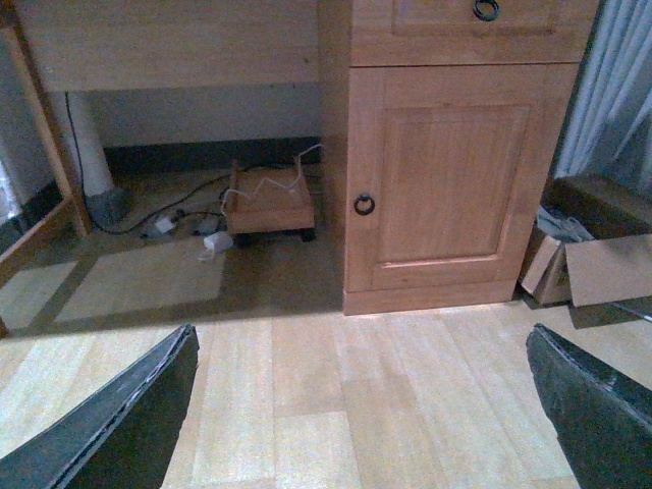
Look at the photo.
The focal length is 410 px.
In three-dimensional space, how far apart are the surface at (x=540, y=182) and the surface at (x=483, y=444) in centimetres? Number only. 51.7
Find the cupboard door and give the pixel. If it isn't there, say "none". (x=448, y=173)
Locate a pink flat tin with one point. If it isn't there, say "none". none
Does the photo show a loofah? No
Would the surface at (x=32, y=24) be more than 50cm from the camera in this shot? Yes
